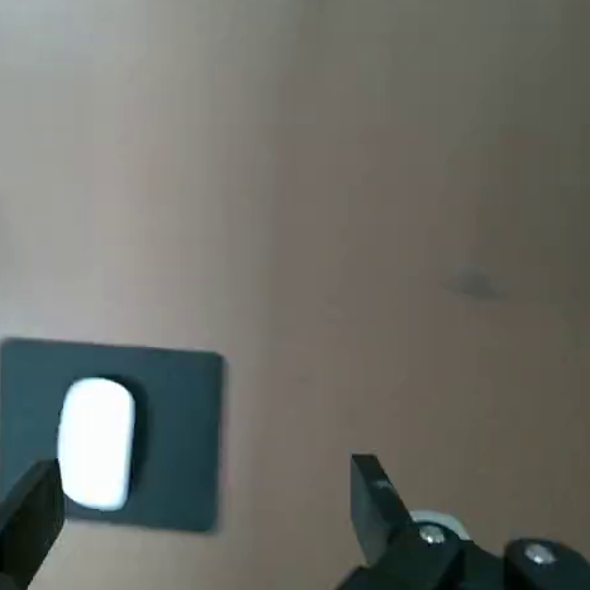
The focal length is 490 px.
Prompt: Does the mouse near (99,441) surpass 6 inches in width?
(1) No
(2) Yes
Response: 1

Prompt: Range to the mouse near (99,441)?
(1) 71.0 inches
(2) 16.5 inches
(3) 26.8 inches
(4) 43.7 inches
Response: 2

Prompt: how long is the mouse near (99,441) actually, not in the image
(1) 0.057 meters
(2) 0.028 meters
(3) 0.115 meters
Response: 3

